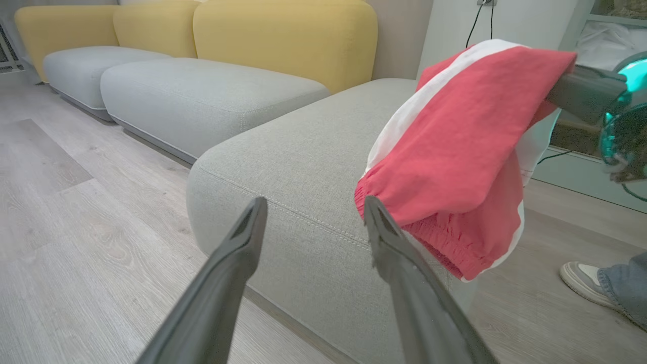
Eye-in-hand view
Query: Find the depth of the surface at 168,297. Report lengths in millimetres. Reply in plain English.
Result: Along the camera's viewing axis, the surface at 168,297 is 598 millimetres out.
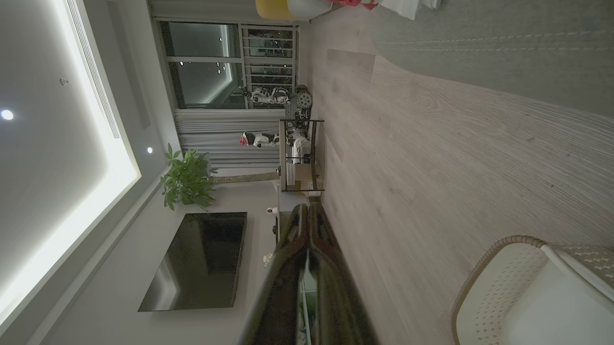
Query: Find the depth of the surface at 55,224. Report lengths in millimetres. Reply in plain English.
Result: Along the camera's viewing axis, the surface at 55,224 is 2147 millimetres out.
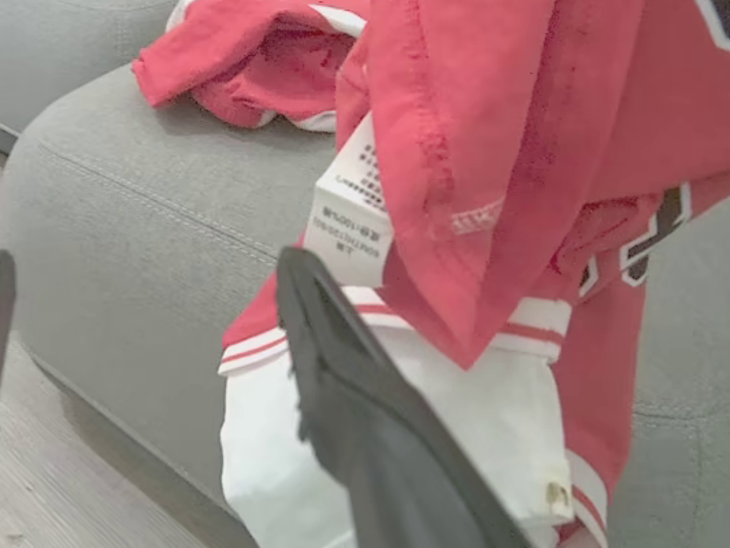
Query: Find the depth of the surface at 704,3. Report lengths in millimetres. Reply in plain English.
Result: Along the camera's viewing axis, the surface at 704,3 is 180 millimetres out.
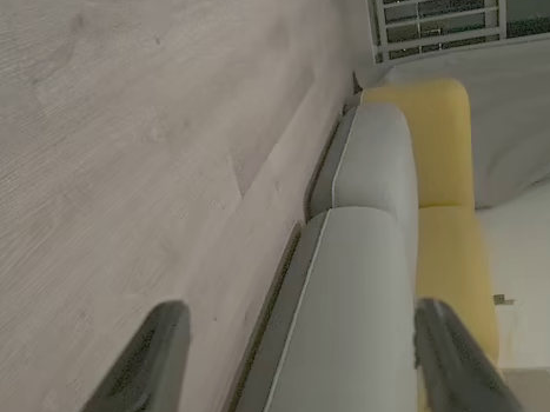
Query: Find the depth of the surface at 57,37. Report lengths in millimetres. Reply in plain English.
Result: Along the camera's viewing axis, the surface at 57,37 is 824 millimetres out.
